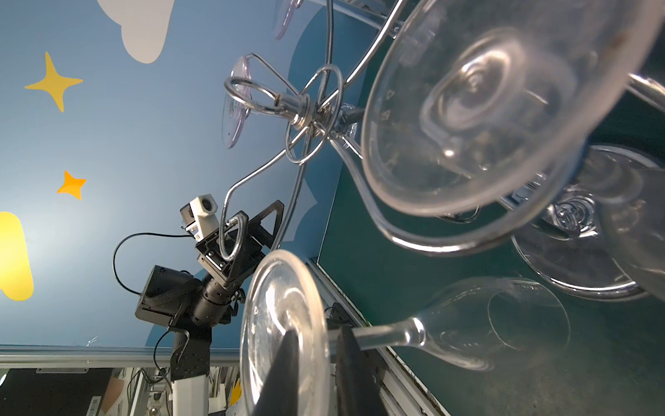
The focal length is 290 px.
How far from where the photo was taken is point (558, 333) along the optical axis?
330mm

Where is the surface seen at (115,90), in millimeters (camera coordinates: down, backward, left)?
(-251, -596, 499)

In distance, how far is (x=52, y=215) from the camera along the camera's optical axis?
0.602 metres

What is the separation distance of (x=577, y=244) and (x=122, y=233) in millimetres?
841

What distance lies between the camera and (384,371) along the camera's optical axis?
53.7cm

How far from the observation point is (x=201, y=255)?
0.393m

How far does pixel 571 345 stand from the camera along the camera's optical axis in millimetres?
320

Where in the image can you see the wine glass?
(285,320)

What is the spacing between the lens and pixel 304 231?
87.3 centimetres

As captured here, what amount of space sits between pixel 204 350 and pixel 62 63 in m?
0.631

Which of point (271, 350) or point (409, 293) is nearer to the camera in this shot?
point (271, 350)

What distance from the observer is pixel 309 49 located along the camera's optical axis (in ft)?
2.500

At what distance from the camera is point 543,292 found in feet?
1.127

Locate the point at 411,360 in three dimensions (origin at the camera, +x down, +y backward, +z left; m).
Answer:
(0.225, -0.494, -0.123)

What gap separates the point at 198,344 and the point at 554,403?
0.447 meters

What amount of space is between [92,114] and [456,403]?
33.35 inches

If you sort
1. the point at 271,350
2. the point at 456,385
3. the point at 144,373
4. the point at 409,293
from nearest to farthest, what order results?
the point at 271,350
the point at 456,385
the point at 409,293
the point at 144,373
